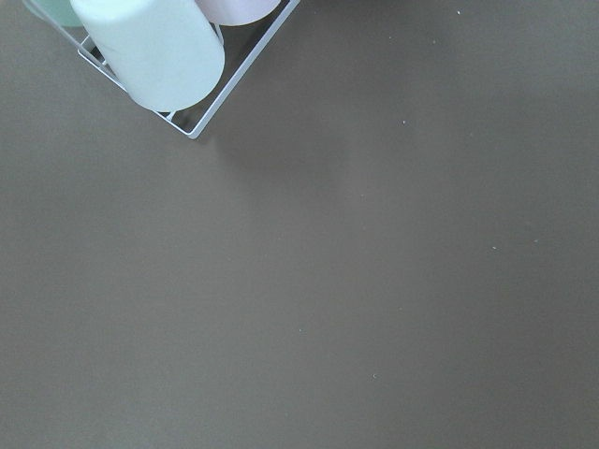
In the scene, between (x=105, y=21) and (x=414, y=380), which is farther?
(x=414, y=380)

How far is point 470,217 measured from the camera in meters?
0.38

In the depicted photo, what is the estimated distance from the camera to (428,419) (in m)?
0.37

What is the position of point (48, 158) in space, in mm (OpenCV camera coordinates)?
(-229, -62, 395)

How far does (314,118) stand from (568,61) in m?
0.23

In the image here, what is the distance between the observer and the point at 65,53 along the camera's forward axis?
1.310 feet

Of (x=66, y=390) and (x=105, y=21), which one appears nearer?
(x=105, y=21)

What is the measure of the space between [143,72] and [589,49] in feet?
1.23

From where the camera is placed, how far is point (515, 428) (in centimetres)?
36.7

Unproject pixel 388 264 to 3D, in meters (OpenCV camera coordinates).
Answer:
(0.077, 0.032, 0.378)

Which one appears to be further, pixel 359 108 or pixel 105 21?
pixel 359 108

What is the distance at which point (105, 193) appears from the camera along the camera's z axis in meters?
0.39

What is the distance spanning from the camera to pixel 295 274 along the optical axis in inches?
14.98

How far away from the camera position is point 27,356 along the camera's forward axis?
0.39m

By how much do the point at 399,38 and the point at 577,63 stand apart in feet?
0.52

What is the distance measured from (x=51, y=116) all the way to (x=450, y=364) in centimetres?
41.8

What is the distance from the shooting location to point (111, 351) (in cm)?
38.3

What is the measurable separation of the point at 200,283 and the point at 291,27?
0.800 ft

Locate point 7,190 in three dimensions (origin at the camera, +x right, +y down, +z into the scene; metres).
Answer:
(-0.265, -0.033, 0.394)

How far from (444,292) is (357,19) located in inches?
10.01

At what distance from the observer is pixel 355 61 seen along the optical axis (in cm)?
38.9
